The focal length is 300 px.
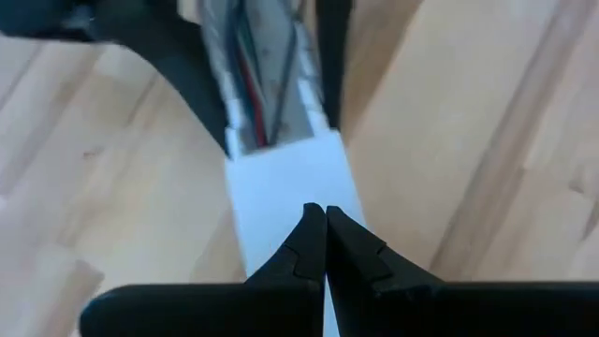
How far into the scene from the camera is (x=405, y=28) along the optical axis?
0.184m

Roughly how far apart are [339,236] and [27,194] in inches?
8.49

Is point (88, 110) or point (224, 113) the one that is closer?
point (224, 113)

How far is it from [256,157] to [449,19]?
0.474 feet

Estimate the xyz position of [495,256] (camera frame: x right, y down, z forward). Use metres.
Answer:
(0.101, 0.045, 0.156)

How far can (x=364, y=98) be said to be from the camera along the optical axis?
0.587 ft

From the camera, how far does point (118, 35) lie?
122 millimetres

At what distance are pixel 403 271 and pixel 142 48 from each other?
5.06 inches

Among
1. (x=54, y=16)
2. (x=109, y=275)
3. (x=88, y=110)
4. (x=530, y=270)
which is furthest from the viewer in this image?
(x=88, y=110)

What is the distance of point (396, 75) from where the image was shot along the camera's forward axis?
17.9 centimetres

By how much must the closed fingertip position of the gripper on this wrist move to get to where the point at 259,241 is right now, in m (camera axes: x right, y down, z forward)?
(-0.027, 0.012, 0.020)

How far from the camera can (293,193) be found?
5.27 inches

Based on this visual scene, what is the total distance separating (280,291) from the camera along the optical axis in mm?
35

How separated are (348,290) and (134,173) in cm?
16.3

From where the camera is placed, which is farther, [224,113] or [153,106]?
[153,106]

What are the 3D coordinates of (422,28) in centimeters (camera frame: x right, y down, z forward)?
(7.5, -8.4, 18.2)

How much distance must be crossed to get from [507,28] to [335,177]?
0.142 metres

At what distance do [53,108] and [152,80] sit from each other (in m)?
0.071

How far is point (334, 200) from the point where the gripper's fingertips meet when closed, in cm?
2.4

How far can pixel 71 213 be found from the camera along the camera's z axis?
0.617ft

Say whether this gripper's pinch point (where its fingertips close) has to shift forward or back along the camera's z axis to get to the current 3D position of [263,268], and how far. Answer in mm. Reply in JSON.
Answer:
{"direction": "back", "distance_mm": 45}

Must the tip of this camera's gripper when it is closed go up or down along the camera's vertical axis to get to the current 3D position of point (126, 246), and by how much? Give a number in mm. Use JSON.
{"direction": "down", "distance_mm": 27}

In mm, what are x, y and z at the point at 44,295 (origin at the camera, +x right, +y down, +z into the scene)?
(-151, 75, 181)

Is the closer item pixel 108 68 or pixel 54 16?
pixel 54 16

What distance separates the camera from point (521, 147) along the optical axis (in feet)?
0.536

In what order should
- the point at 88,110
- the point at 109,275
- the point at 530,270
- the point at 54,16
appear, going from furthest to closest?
the point at 88,110
the point at 109,275
the point at 530,270
the point at 54,16

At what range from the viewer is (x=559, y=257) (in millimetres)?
152
